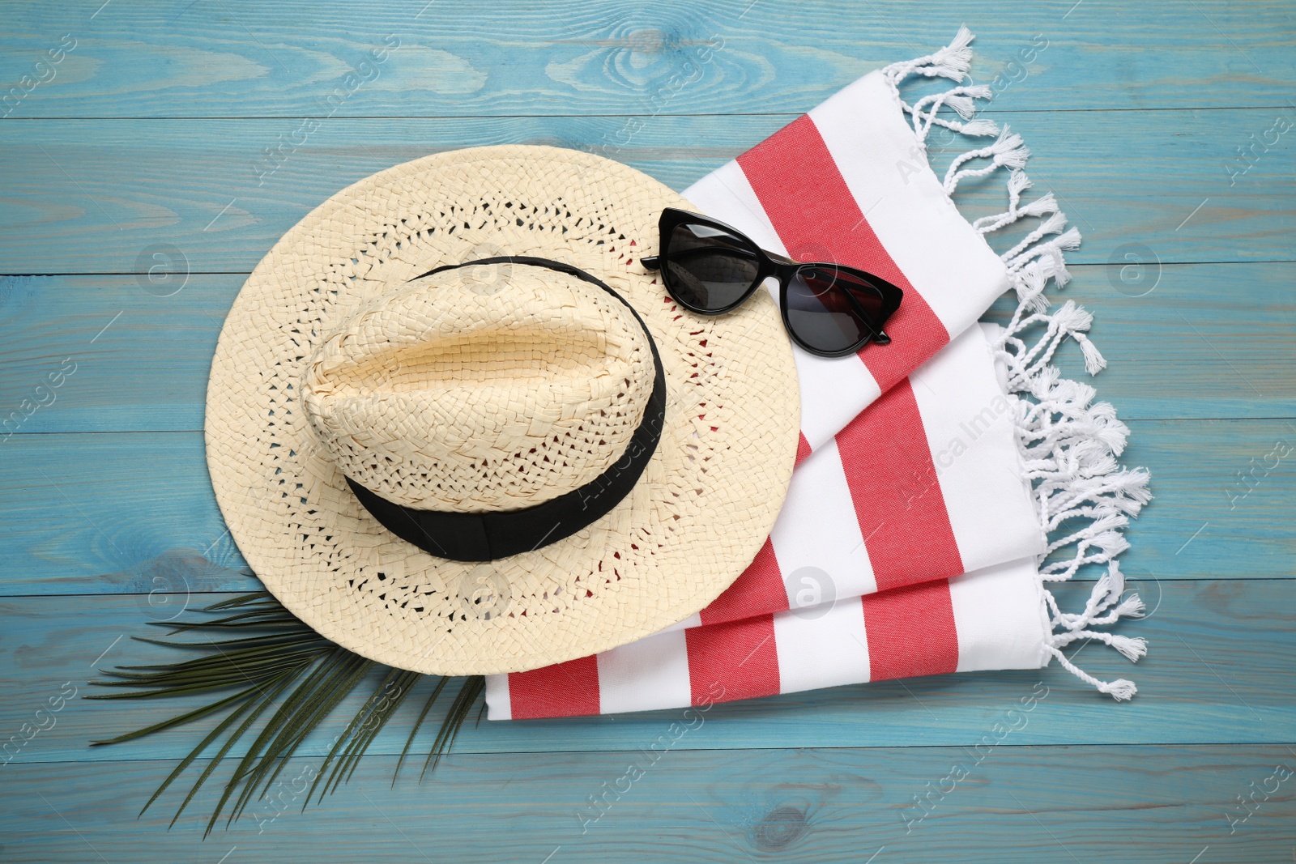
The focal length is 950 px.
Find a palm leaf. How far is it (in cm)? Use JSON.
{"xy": [274, 692], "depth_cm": 59.0}
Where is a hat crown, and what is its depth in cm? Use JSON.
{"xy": [481, 388], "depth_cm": 44.2}
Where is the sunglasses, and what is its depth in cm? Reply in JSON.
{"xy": [803, 287], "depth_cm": 56.2}
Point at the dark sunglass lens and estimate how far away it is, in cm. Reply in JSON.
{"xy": [833, 307], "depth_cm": 57.0}
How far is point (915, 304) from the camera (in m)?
0.580
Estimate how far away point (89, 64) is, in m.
0.630
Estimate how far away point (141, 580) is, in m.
0.605
